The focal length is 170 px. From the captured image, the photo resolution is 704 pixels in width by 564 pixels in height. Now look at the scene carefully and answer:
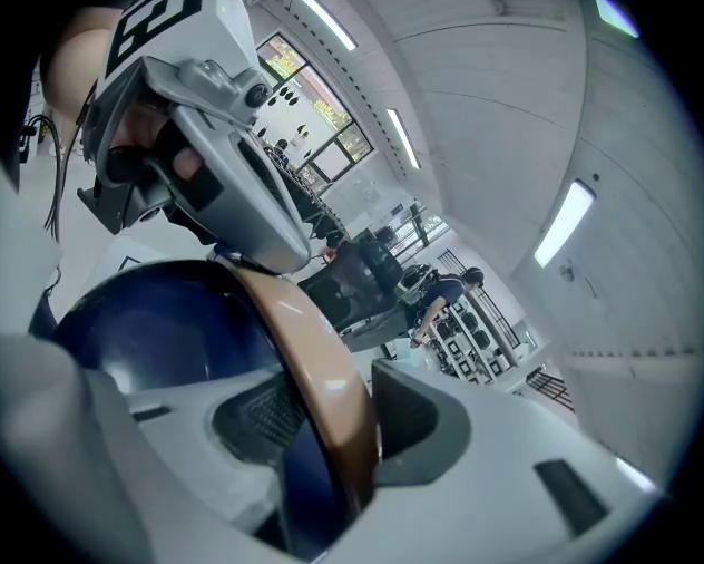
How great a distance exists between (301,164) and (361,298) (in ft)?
12.937

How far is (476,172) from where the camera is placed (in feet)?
5.860

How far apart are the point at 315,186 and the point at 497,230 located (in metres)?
4.147

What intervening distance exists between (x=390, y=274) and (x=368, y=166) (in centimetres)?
388.9

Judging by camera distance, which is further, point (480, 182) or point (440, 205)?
point (440, 205)

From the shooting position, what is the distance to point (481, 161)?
5.074 feet

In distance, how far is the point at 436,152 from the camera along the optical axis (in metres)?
2.186

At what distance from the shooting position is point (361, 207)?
4.474 m

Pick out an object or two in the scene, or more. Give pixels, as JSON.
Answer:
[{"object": "handle", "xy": [318, 376]}]

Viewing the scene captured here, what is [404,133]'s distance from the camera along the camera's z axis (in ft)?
6.603

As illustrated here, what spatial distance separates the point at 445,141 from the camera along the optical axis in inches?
72.47

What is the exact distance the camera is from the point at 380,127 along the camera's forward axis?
2988 millimetres

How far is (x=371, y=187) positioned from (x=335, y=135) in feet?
5.195

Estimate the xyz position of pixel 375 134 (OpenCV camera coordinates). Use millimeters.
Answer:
(593, -3409, 3140)

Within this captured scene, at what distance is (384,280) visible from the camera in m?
1.034

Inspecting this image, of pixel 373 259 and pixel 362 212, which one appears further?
pixel 362 212

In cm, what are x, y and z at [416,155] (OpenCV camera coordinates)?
(110.3, -212.6, 236.3)

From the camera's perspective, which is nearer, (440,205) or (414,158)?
(414,158)
